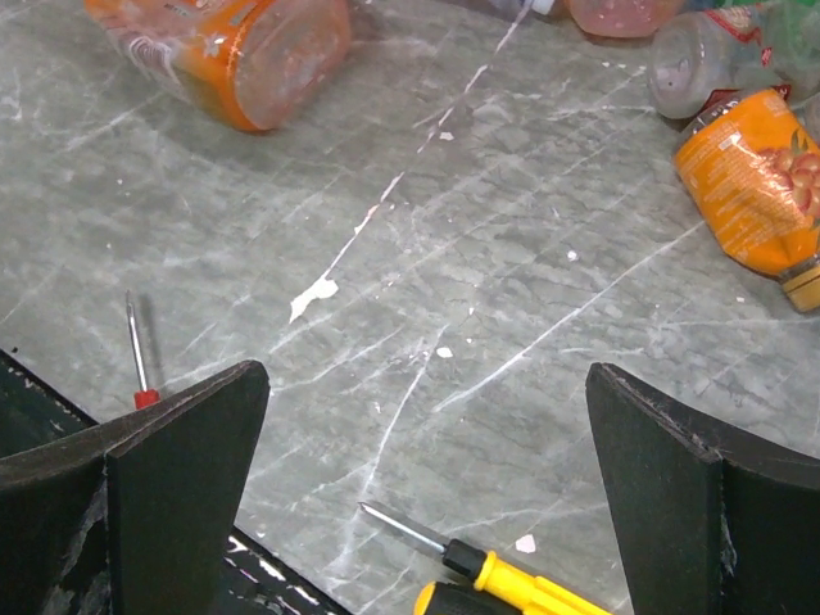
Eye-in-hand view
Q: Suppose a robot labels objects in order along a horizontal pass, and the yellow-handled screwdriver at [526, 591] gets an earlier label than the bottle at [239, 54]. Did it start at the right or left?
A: Right
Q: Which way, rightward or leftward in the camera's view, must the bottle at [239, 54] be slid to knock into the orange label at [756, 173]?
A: Rightward
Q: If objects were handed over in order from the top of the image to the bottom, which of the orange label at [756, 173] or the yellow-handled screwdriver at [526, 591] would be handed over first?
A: The orange label
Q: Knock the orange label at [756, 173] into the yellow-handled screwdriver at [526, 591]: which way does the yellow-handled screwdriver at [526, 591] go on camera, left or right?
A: Left
